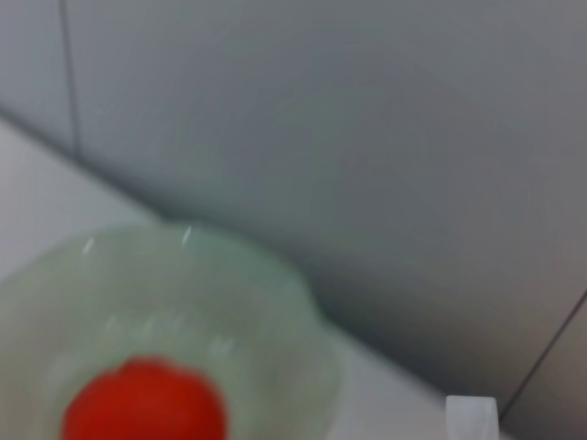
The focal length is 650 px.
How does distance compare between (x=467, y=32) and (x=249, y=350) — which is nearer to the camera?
(x=467, y=32)

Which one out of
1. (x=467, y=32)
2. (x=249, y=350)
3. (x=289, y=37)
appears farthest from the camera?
(x=249, y=350)

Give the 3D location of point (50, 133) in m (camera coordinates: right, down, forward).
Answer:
(-0.208, -0.075, 0.572)

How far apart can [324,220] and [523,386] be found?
0.186 m

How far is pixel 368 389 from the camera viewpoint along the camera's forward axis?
446 millimetres

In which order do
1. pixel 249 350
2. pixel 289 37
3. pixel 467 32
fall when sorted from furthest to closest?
pixel 249 350 > pixel 289 37 > pixel 467 32

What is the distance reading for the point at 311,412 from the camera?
0.377 metres

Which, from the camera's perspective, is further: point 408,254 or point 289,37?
point 408,254

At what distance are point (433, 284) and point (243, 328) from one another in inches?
5.34

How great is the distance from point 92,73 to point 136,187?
0.104 meters

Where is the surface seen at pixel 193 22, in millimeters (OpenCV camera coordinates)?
(-63, -125, 413)

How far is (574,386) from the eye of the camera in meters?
0.444

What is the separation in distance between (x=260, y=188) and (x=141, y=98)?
0.109 metres

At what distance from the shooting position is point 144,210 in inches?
21.81

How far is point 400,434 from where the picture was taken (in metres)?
0.425

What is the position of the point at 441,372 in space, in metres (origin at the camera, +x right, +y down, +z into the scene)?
(0.114, 0.118, 0.499)

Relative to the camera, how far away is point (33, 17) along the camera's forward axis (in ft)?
1.616

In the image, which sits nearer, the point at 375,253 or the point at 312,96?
the point at 312,96

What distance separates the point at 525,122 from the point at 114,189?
360mm

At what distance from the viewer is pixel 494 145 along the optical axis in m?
0.365

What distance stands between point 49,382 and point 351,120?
9.72 inches

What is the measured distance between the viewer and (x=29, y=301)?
40.5cm

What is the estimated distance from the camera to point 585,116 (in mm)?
330
